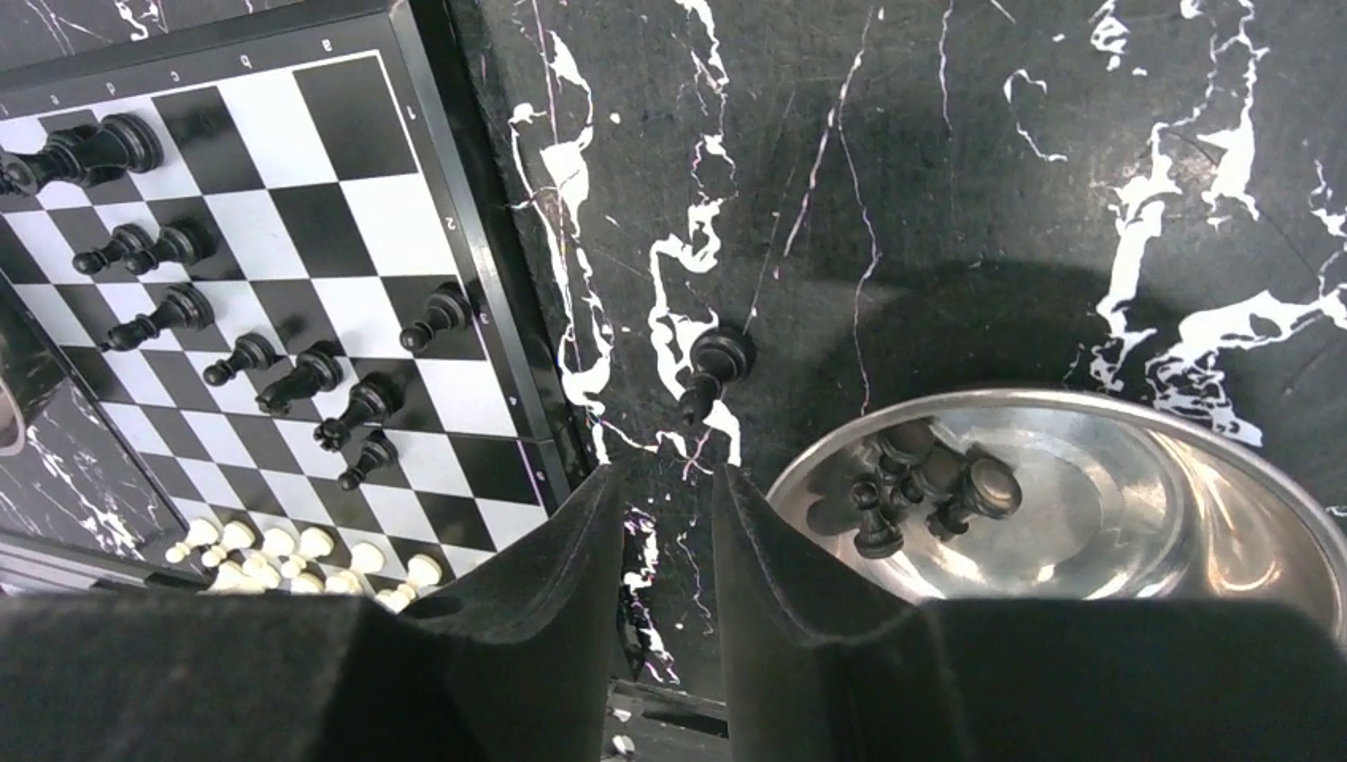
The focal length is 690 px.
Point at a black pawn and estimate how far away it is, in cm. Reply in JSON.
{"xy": [254, 356], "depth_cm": 26.1}
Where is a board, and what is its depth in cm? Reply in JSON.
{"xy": [288, 115], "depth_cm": 20.0}
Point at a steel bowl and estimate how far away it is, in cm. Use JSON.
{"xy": [1161, 515], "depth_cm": 19.0}
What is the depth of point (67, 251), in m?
0.279
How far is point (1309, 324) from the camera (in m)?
0.154
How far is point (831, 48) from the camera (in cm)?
15.7
